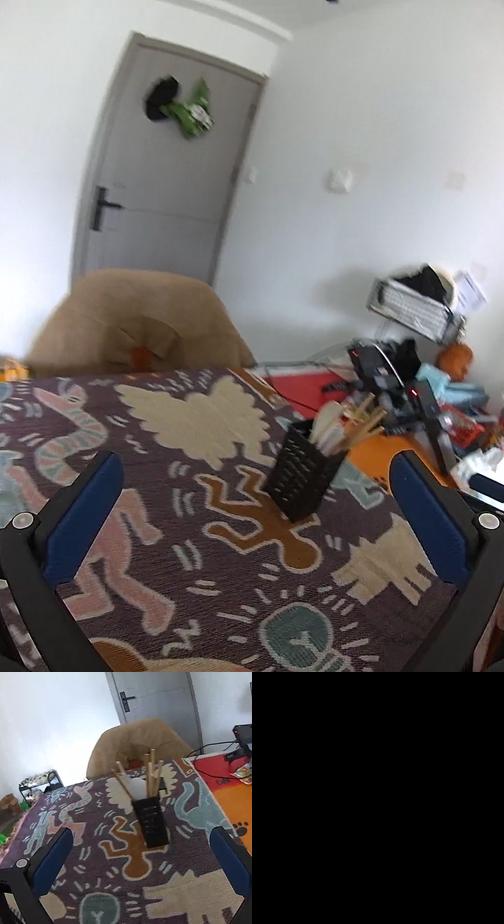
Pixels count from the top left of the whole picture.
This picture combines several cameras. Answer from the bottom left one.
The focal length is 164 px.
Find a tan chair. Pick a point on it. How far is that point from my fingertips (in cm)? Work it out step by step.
Where the fingertips would meet: at (142, 826), depth: about 12.9 cm
Tan chair: at (139, 742), depth: about 80.8 cm
Ahead = object depth - fingertip depth = 80.8 - 12.9 = 67.9 cm
Right of the fingertips: about -1.2 cm
Down from the fingertips: about -23.6 cm
Distance = sqrt(ahead^2 + right^2 + down^2) = sqrt(67.9^2 + (-1.2)^2 + (-23.6)^2) = 71.9 cm
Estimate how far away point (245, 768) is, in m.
0.456
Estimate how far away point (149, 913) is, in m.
0.193
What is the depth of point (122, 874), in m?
0.275
